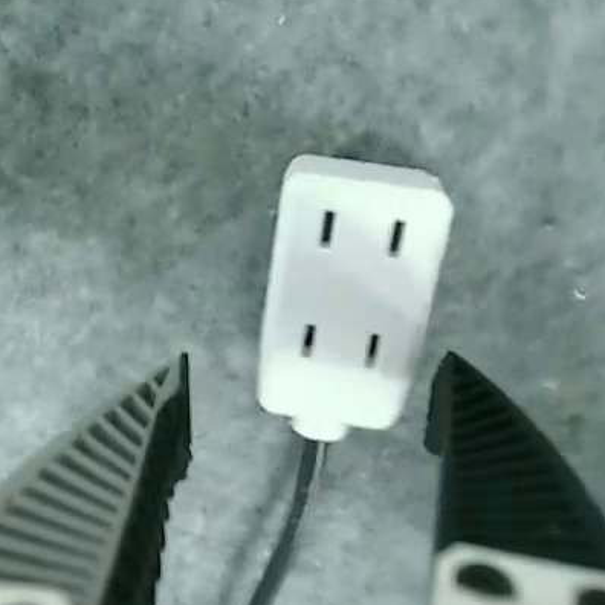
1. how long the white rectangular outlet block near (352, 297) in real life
2.1 inches
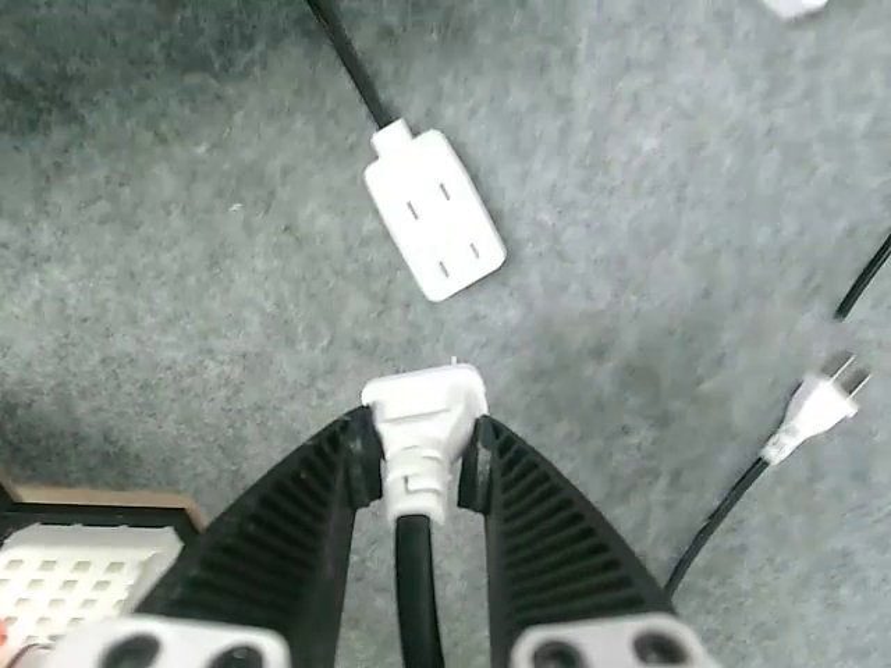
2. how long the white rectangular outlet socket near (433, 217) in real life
2.5 inches
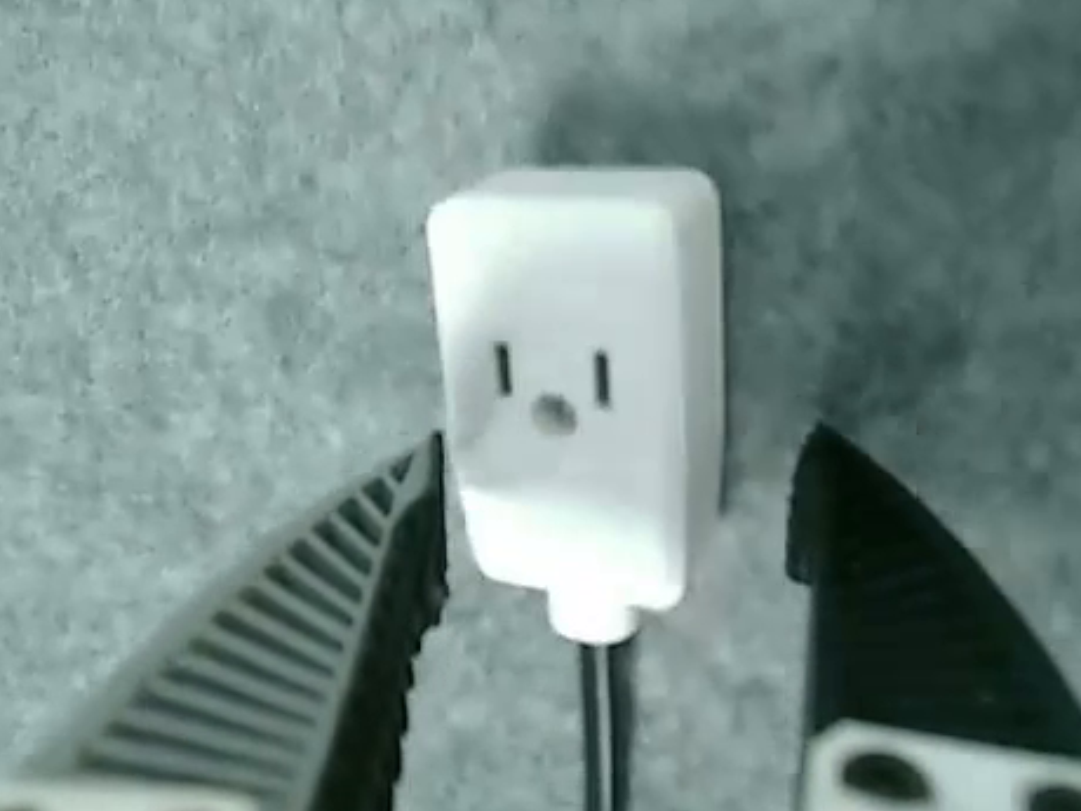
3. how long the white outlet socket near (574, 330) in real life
2.6 inches
